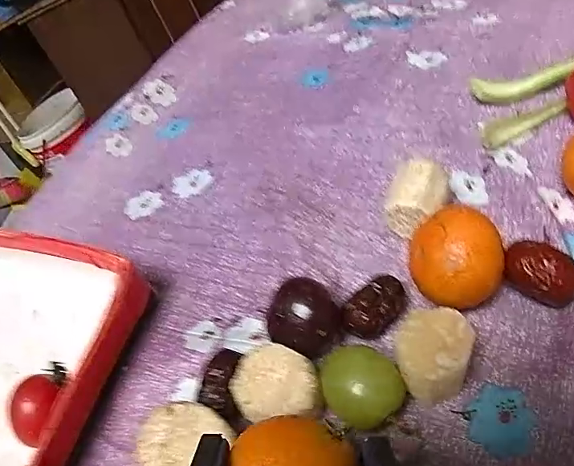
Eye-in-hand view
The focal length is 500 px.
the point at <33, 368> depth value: 216 mm
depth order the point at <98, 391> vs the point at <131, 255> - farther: the point at <131, 255>
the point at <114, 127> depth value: 347 mm
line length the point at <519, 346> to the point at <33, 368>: 219 mm
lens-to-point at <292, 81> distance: 331 mm
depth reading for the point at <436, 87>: 278 mm
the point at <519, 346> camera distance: 158 mm
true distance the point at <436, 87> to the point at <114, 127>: 225 mm
